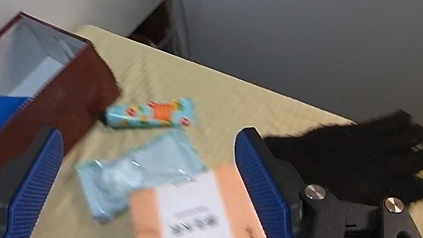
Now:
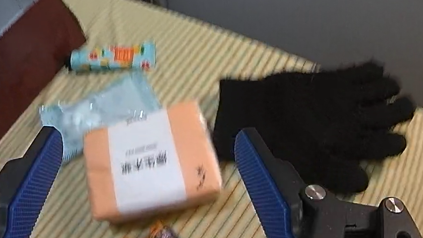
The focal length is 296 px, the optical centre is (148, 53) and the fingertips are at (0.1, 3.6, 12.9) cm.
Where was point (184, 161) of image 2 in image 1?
[233, 221]
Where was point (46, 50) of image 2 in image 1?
[80, 104]
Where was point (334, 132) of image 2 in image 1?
[366, 181]
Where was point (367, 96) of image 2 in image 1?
[395, 145]
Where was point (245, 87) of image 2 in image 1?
[285, 143]
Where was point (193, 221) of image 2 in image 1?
out of view
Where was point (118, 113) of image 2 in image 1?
[160, 172]
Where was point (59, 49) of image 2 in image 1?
[93, 103]
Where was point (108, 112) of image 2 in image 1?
[150, 171]
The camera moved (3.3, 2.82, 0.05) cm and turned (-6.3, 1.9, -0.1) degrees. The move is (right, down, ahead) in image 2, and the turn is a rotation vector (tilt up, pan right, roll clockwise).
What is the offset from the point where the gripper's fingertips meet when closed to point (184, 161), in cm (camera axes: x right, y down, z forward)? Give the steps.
Same point in image 1: (233, 221)
Lens distortion: too large to triangulate
Depth ≈ 21.4 cm
Right of the camera ≈ 2.8 cm
Down from the camera ≈ 8.2 cm
From the fingertips = (right, down, depth) - fingertips = (2.8, 8.2, 21.4) - (0.1, 3.6, 12.9) = (2.7, 4.6, 8.5) cm
Between the fingers? no
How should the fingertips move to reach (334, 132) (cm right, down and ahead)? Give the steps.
Same point in image 1: (366, 181)
Lens distortion: too large to triangulate
Depth ≈ 21.4 cm
Right of the camera ≈ 16.2 cm
Down from the camera ≈ 6.9 cm
From the fingertips = (right, down, depth) - fingertips = (16.2, 6.9, 21.4) - (0.1, 3.6, 12.9) = (16.1, 3.3, 8.5) cm
Between the fingers? no
